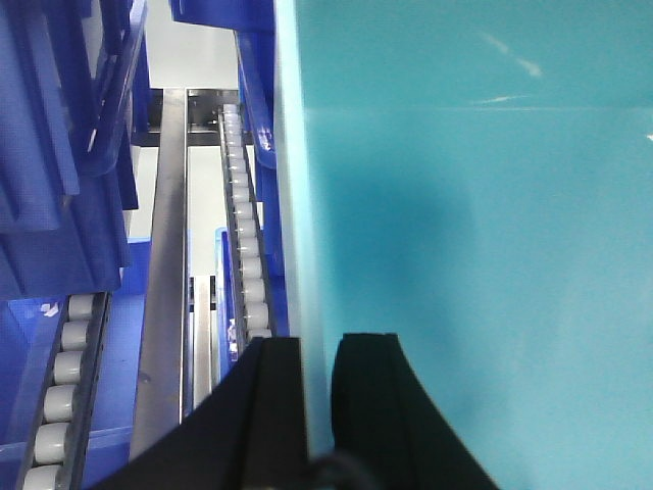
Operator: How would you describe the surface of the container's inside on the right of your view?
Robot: Mostly smooth, with light scuff marks
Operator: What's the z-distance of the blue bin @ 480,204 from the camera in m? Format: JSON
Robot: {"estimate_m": 0.216}
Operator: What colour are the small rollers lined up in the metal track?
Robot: Off-white or light grey
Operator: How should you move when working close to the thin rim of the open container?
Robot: Slowly, without knocking the rim
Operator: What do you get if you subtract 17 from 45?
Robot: Subtracting 17 from 45 gives 28.
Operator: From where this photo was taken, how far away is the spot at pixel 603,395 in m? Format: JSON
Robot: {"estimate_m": 0.204}
